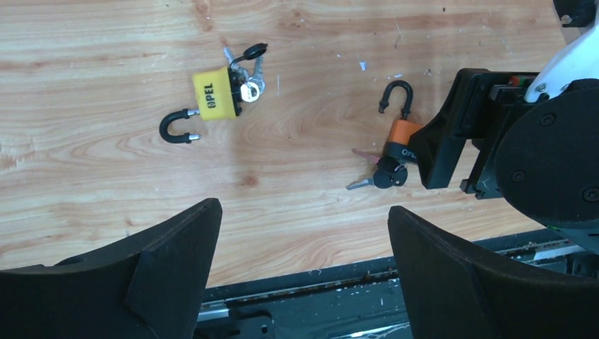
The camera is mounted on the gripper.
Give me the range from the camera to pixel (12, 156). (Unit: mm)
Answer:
286
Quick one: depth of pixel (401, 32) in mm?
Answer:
327
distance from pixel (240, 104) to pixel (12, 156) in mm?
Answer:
220
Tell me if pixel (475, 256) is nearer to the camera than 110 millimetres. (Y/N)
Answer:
Y.
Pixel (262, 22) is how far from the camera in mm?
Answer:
303
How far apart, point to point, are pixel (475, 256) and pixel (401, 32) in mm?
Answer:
303
